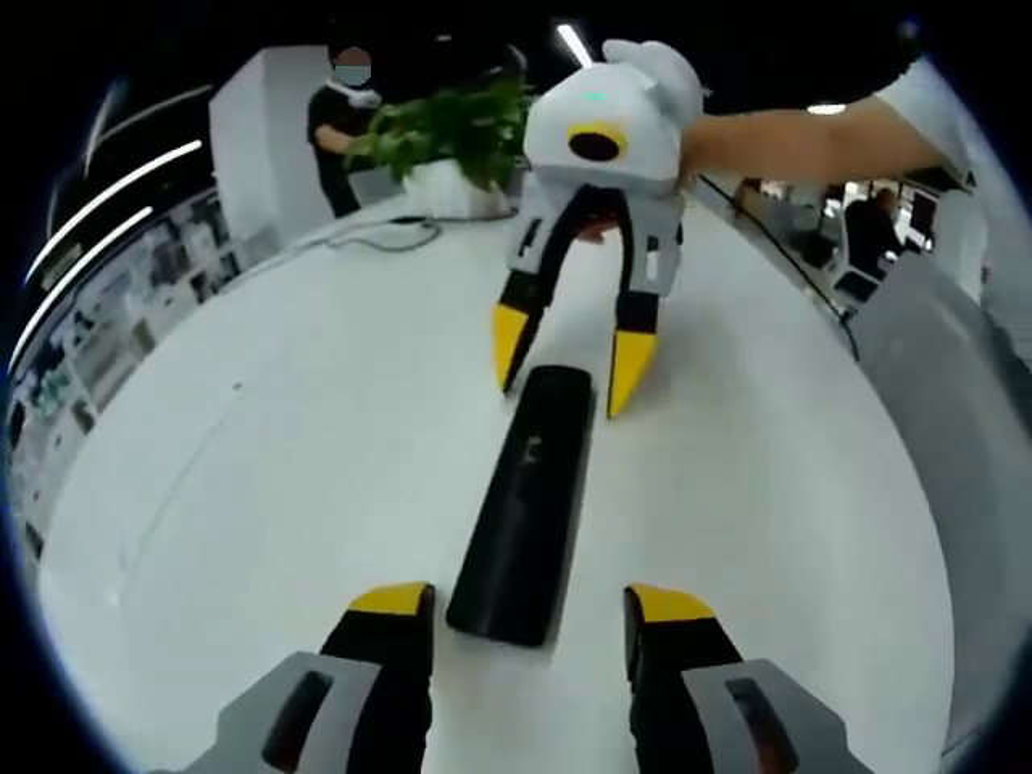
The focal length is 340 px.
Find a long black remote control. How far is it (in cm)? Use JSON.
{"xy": [510, 576], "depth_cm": 12.0}
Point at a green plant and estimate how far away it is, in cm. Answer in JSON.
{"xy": [471, 128], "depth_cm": 38.8}
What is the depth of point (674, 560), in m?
0.13
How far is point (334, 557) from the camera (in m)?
0.13
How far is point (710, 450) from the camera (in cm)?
17.3
